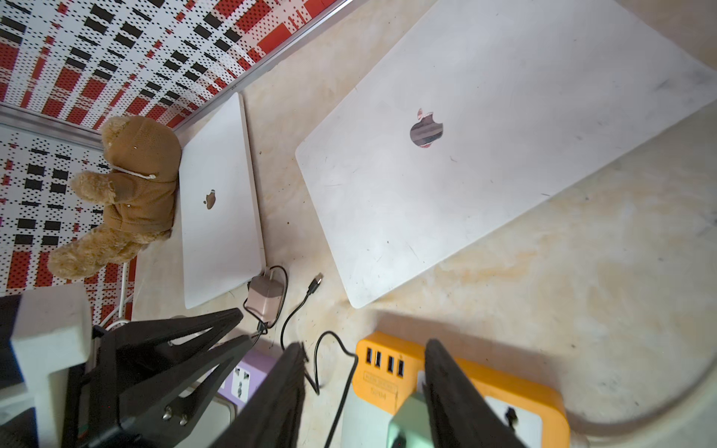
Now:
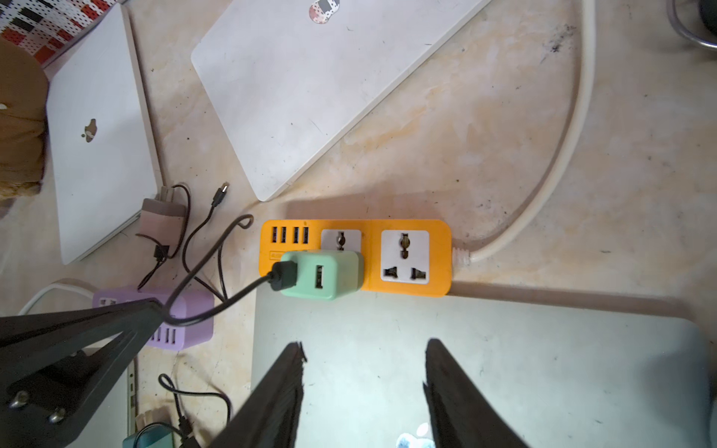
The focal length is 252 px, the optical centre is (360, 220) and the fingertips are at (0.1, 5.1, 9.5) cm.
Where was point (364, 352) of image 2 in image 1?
out of view
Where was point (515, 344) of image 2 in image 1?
out of view
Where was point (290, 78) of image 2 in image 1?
[388, 196]
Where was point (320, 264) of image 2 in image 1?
out of view
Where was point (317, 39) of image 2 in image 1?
[418, 163]
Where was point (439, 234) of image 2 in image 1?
[554, 425]
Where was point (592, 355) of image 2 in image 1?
out of view
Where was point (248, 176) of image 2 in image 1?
[342, 280]
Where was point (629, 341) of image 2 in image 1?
out of view
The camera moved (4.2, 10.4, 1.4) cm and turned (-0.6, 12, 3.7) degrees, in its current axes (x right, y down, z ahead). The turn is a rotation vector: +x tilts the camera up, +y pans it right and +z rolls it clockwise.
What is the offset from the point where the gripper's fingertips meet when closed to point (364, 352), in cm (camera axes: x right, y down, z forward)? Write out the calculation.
In image 1: out of view, so can't triangulate
Depth by eye ≈ 19.5 cm
Right of the camera ≈ 0.3 cm
Down from the camera ≈ 9.5 cm
Offset = (right, down, depth) − fingertips = (0.3, 9.5, 19.5) − (0.1, 5.1, 9.5) = (0.2, 4.4, 10.0) cm
Is that point where the fingertips would close? no
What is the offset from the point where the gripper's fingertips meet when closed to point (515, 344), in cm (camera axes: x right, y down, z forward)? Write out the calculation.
In image 1: out of view, so can't triangulate
Depth by eye ≈ 16.2 cm
Right of the camera ≈ 10.0 cm
Down from the camera ≈ 7.4 cm
Offset = (right, down, depth) − fingertips = (10.0, 7.4, 16.2) − (0.1, 5.1, 9.5) = (9.9, 2.3, 6.7) cm
Is that point where the fingertips would close? no
